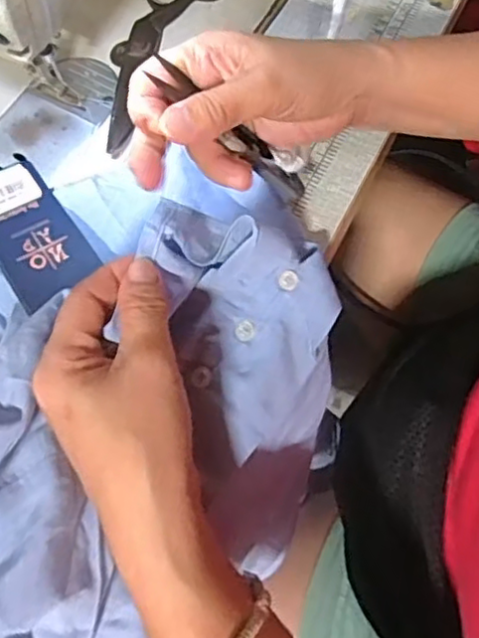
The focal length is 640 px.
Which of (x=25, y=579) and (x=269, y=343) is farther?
(x=269, y=343)

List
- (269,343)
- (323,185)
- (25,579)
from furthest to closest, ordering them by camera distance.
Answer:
1. (323,185)
2. (269,343)
3. (25,579)

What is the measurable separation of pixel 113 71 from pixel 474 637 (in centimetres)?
38.2

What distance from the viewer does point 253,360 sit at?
1.120 feet

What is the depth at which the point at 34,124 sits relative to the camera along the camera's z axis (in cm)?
41.5

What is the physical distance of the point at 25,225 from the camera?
381 mm

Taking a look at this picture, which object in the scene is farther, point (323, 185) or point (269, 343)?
point (323, 185)

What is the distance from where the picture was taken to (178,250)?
12.79 inches

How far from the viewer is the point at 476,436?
1.246ft

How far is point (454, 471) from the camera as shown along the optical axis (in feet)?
1.29

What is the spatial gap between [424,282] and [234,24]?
265mm

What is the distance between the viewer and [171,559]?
0.28m

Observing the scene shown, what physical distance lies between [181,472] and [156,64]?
17.6 centimetres

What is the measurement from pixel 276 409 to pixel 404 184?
30.5cm

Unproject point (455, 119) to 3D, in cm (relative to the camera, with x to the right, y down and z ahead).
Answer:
(12.1, -11.0, 33.6)

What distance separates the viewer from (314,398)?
366 mm

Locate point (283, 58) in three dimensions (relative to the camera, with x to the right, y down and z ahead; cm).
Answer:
(2.1, -12.4, 28.5)

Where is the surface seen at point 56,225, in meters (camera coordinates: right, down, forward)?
(-0.107, -0.057, 0.382)

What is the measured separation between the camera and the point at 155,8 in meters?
0.43

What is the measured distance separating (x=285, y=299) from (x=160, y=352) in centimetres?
8.3

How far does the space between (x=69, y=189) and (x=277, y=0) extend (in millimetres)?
203

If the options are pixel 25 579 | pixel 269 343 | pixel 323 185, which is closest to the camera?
pixel 25 579
